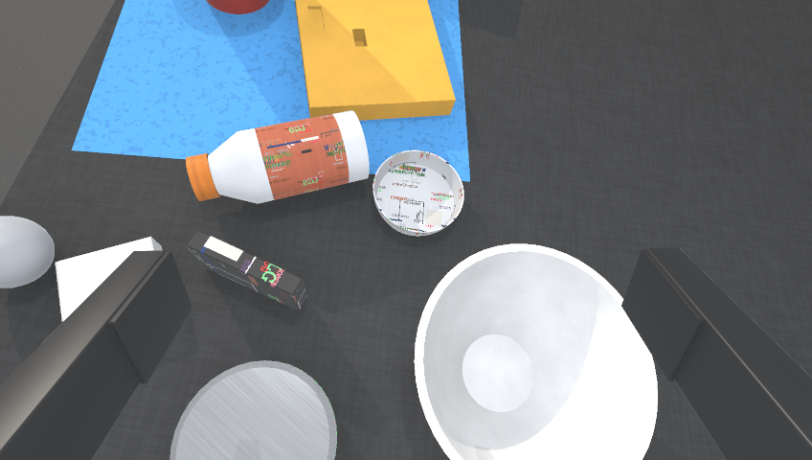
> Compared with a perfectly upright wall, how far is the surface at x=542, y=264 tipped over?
about 23 deg
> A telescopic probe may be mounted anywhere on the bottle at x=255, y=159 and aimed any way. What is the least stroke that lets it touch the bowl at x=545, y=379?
about 10.1 centimeters
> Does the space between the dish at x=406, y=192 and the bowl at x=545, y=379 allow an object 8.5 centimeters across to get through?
no
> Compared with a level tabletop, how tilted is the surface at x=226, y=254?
about 0 deg
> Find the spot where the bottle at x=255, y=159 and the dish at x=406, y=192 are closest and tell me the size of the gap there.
about 0.5 centimeters
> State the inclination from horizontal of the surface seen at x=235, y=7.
about 76 deg
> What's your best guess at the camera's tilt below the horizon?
about 66 deg
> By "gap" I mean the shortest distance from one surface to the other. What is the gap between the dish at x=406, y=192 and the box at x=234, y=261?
about 7.5 centimeters
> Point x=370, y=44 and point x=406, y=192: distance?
about 13.5 centimeters
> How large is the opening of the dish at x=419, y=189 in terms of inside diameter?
about 6.7 centimeters
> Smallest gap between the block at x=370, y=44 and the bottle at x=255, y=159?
about 1.6 centimeters
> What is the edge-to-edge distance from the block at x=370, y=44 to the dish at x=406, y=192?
about 4.4 centimeters
